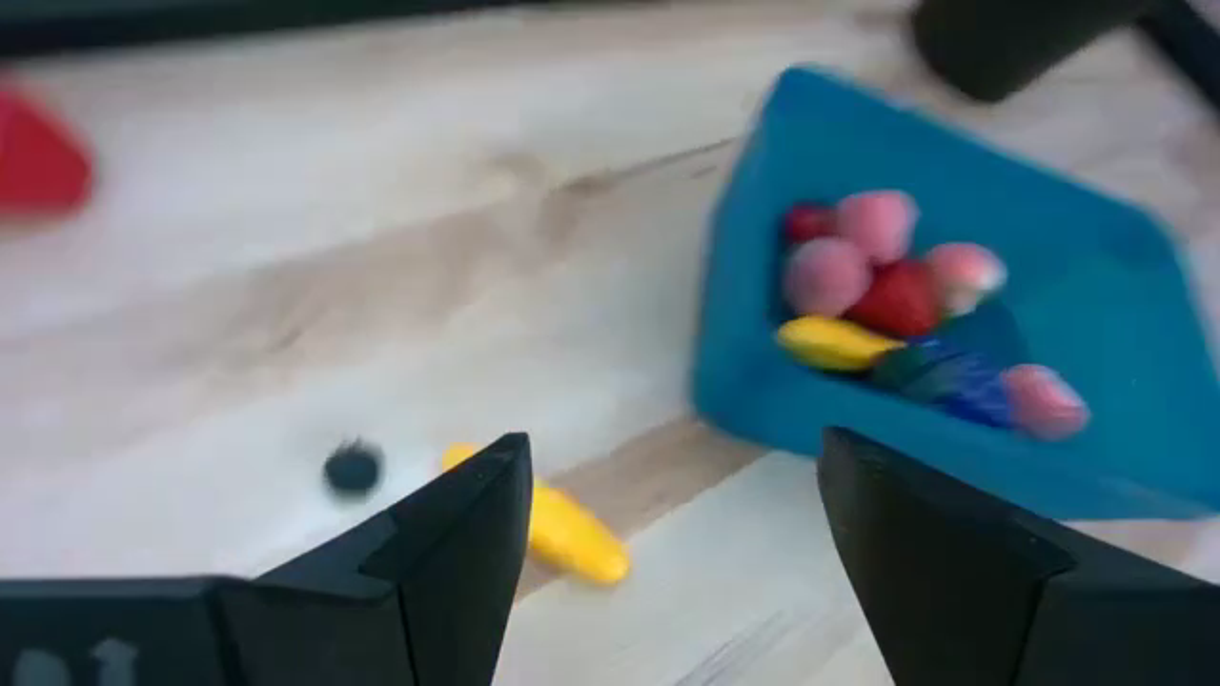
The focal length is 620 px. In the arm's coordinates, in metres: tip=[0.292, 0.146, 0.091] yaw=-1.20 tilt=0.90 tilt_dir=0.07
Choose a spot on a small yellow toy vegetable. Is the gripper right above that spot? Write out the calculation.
Small yellow toy vegetable: at (574, 542)
Going straight down, the gripper lands at: (555, 541)
Error right in the image ≈ 0.005 m
Error up in the image ≈ 0.000 m
Image right, in the arm's axes = (cos(yaw), sin(yaw)) = (cos(-1.20), sin(-1.20)) = (0.362, -0.932)
Image up, in the arm's axes = (-sin(yaw), cos(yaw)) = (0.932, 0.362)
Move = error right × image right + error up × image up = 0.005 × (0.362, -0.932) + 0.000 × (0.932, 0.362) = (0.002, -0.005) m
Goal = tip + move = (0.292, 0.146) + (0.002, -0.005) = (0.294, 0.141) m
Length of the move = √(0.002² + (-0.005)²) = 0.005 m
Lined up (within 0.02 m)? 0.005 < 0.02, so yes
